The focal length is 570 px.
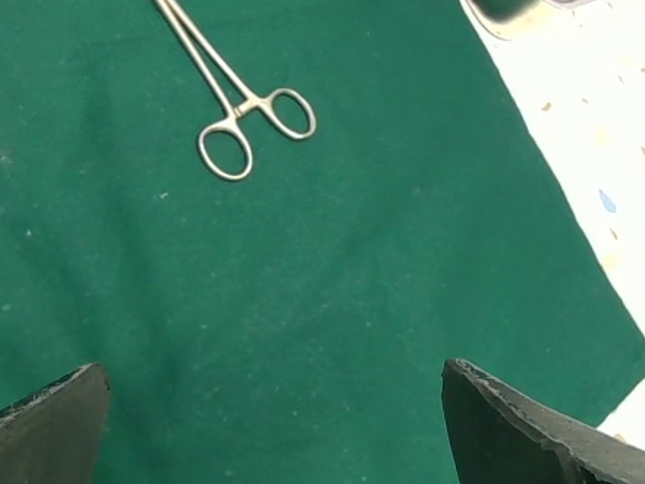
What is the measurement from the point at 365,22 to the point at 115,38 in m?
0.145

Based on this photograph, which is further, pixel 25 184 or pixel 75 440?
pixel 25 184

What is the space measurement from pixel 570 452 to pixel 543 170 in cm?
31.5

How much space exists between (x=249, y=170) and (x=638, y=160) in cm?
31.7

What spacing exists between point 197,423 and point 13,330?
0.077 metres

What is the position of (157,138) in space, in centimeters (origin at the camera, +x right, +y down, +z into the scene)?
(-7.3, -4.5, 25.3)

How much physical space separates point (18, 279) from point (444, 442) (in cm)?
20.3

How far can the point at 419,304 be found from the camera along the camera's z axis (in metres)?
0.293

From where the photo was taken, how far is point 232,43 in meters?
0.287

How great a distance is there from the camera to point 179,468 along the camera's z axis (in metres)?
0.214

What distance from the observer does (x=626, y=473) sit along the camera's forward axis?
3.00 inches

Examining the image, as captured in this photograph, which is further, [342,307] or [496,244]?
[496,244]

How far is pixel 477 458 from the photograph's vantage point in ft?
0.390

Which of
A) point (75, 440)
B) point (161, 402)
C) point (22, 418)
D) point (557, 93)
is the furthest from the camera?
point (557, 93)

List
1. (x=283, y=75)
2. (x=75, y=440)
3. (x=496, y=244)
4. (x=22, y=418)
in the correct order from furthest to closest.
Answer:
(x=496, y=244) → (x=283, y=75) → (x=75, y=440) → (x=22, y=418)

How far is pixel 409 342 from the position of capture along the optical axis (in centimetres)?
28.3

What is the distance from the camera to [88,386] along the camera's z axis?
131 millimetres

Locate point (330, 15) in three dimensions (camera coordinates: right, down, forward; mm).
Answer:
(4, -125, 324)

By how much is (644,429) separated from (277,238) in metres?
0.263

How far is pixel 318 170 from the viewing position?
289 millimetres

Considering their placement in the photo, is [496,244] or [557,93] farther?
[557,93]

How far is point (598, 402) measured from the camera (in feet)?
1.094

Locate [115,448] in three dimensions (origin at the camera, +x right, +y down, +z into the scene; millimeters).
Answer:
(-77, 77, 206)
